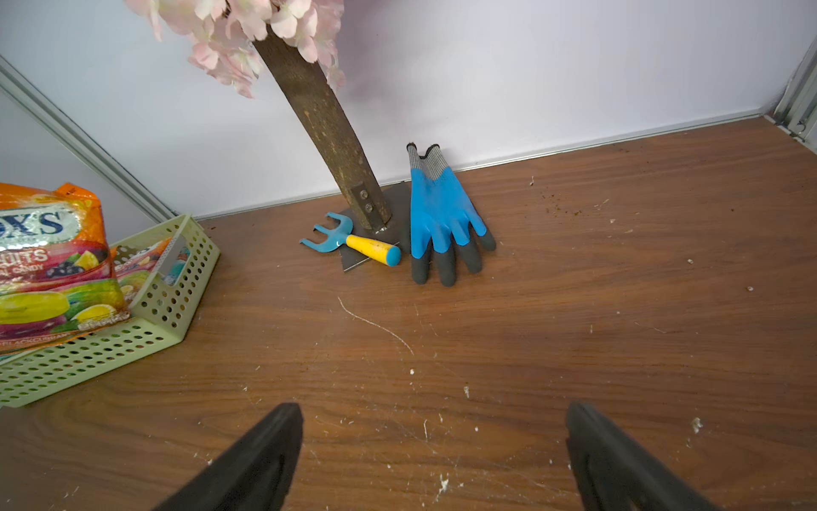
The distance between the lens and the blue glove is forty centimetres.
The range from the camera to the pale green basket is thirty-nine centimetres.
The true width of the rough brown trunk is five centimetres.
